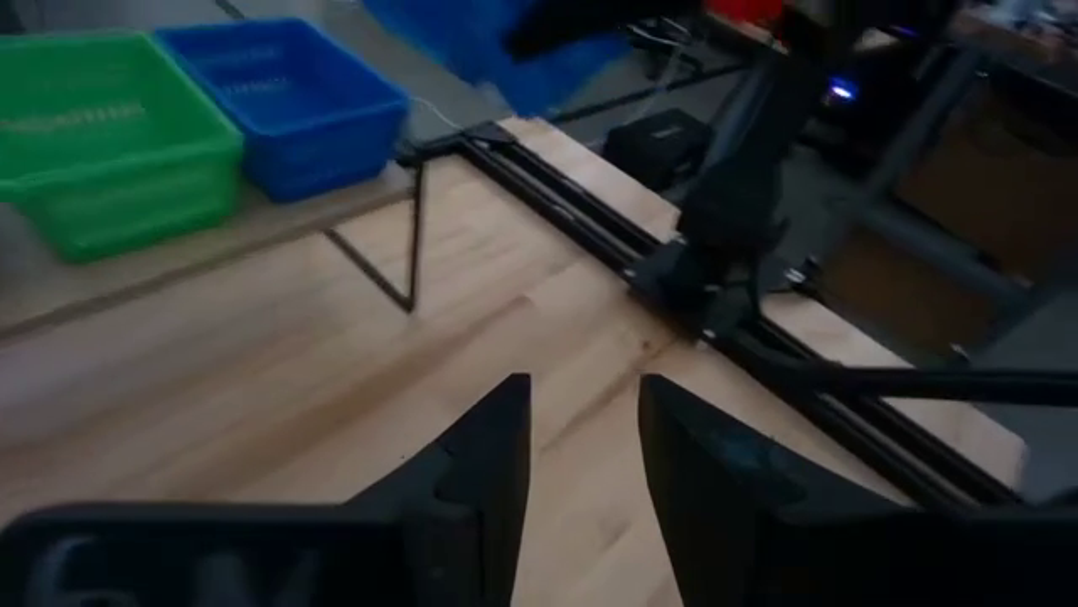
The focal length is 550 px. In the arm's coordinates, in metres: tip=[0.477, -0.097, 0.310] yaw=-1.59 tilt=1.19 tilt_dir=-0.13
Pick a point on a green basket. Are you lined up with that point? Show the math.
Green basket: pixel (88, 196)
Where the gripper would land, going straight down: below the image
Error right in the image ~ -0.222 m
Error up in the image ~ 0.178 m
Image right, in the arm's axes = (cos(yaw), sin(yaw)) = (cos(-1.59), sin(-1.59)) = (-0.019, -1.000)
Image up, in the arm's axes = (-sin(yaw), cos(yaw)) = (1.000, -0.019)
Move = error right * image right + error up * image up = -0.222 * (-0.019, -1.000) + 0.178 * (1.000, -0.019) = (0.182, 0.219) m
New position = tip + move = (0.477, -0.097) + (0.182, 0.219) = (0.659, 0.122) m
Length of the move = sqrt(0.182**2 + 0.219**2) = 0.285 m
Lined up (within 0.02 m)? 0.285 >= 0.02, so no
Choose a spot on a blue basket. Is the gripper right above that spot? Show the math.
Blue basket: pixel (272, 91)
Where the gripper would land, going straight down: below the image
Error right in the image ~ -0.203 m
Error up in the image ~ 0.376 m
Image right, in the arm's axes = (cos(yaw), sin(yaw)) = (cos(-1.59), sin(-1.59)) = (-0.019, -1.000)
Image up, in the arm's axes = (-sin(yaw), cos(yaw)) = (1.000, -0.019)
Move = error right * image right + error up * image up = -0.203 * (-0.019, -1.000) + 0.376 * (1.000, -0.019) = (0.380, 0.196) m
New position = tip + move = (0.477, -0.097) + (0.380, 0.196) = (0.857, 0.099) m
Length of the move = sqrt(0.380**2 + 0.196**2) = 0.428 m
Lined up (within 0.02 m)? 0.428 >= 0.02, so no
